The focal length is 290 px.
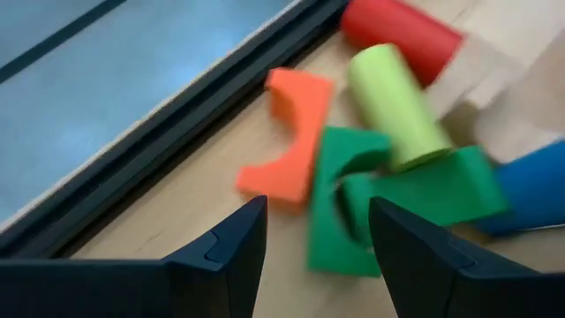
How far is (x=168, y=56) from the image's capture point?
3.256 feet

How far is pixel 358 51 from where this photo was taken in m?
0.167

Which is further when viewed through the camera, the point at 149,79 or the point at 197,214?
the point at 149,79

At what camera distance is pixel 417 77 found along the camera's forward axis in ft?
0.497

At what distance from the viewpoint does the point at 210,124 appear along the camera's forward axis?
0.148 meters

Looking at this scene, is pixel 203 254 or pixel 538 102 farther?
pixel 538 102

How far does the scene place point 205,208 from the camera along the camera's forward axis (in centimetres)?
14.0

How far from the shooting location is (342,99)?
0.520ft

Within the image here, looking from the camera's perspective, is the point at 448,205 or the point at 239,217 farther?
the point at 448,205

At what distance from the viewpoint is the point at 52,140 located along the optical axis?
0.904m

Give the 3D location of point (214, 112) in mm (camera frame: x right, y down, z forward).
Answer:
(-34, -24, 138)

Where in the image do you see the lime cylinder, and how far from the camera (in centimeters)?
[393,102], 12.9 centimeters

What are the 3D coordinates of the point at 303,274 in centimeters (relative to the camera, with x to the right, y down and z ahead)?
(0.8, 5.1, 13.1)

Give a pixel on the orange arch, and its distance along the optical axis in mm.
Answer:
(308,141), 120 mm

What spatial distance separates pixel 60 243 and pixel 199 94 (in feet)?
0.303

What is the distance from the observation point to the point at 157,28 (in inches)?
40.46

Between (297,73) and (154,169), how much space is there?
3.14 inches

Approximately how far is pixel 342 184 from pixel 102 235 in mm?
115

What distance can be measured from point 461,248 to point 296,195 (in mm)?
61

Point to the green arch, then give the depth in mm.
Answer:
[341,199], 121 mm
